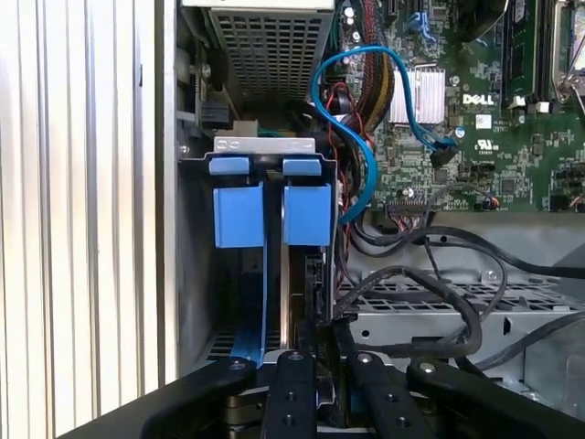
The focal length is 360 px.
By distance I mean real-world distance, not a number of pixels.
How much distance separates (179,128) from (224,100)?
0.051 meters

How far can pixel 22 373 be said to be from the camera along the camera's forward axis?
1.004 ft

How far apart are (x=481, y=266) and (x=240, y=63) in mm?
257

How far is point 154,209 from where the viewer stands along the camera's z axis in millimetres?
307

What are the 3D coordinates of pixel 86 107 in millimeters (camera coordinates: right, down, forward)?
(-173, -98, 301)

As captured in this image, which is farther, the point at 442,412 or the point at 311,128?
the point at 311,128

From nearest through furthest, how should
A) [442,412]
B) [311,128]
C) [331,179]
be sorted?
[442,412] → [331,179] → [311,128]

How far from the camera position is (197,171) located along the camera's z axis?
6.50 inches

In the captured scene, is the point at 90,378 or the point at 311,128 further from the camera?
the point at 90,378

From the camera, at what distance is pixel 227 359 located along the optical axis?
4.13 inches

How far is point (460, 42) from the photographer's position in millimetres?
293

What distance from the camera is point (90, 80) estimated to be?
0.988ft

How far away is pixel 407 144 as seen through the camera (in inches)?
11.65

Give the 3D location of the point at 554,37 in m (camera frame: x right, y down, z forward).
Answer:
(0.216, -0.154, 0.295)

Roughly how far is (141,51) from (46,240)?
0.178m

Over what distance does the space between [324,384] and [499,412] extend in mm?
59

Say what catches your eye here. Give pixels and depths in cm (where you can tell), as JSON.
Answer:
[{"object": "disk", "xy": [307, 214], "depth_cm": 16.0}, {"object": "looping blue cable", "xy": [370, 170]}]

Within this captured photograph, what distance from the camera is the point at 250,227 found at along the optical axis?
159 mm
